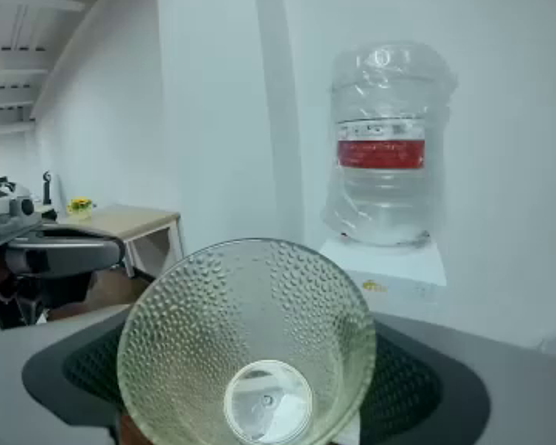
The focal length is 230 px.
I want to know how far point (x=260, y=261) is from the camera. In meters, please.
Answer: roughly 0.099 meters
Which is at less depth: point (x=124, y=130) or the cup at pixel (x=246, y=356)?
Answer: the cup at pixel (x=246, y=356)
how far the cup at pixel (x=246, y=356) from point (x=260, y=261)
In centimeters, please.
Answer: roughly 4.7 centimeters
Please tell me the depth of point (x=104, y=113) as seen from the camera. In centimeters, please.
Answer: roughly 159.1 centimeters
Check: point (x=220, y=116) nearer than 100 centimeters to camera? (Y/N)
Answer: Y
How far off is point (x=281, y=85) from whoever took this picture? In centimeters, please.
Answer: roughly 78.0 centimeters
